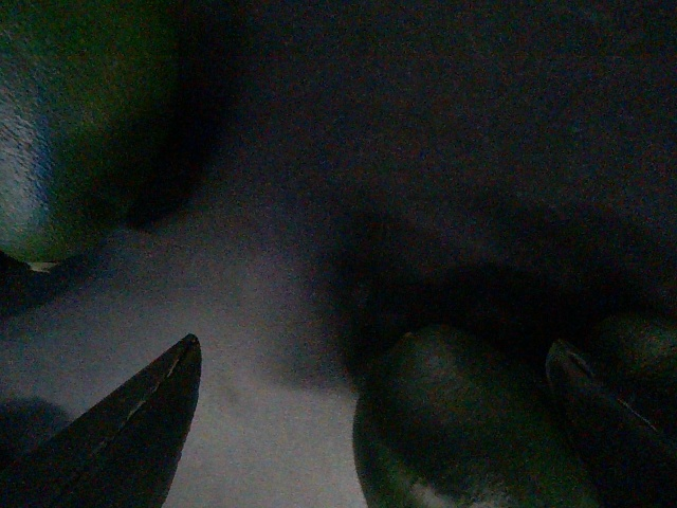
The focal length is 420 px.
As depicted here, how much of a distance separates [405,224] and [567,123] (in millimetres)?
60

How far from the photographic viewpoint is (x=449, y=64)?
0.439 feet

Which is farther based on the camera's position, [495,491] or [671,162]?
[671,162]

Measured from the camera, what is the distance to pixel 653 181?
131 millimetres

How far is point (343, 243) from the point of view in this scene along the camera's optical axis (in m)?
0.137

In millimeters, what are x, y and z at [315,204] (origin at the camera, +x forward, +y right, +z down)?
(137, -7, -18)

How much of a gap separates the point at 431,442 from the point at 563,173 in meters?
0.094

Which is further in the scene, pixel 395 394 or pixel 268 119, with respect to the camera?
pixel 268 119

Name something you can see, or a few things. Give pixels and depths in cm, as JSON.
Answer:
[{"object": "avocado", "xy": [467, 423], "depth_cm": 9.0}]

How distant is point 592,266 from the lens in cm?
13.3

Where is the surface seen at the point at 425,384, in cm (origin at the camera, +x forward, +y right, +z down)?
(9.9, 2.0, 2.9)

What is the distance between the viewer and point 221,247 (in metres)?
0.139

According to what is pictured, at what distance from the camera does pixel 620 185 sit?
0.132m

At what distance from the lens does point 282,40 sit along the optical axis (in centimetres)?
13.7

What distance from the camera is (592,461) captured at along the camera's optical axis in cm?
8.7

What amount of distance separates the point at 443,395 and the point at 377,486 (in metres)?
0.025

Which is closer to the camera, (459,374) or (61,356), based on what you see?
(459,374)

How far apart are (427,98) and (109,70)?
0.090 m
